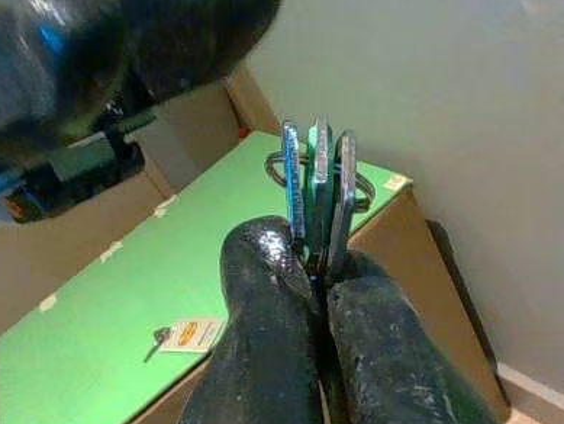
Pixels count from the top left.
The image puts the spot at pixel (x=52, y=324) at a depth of 95.2 centimeters.
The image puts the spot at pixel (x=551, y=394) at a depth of 87.4 centimeters.
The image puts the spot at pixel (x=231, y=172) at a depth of 103.3 centimeters.
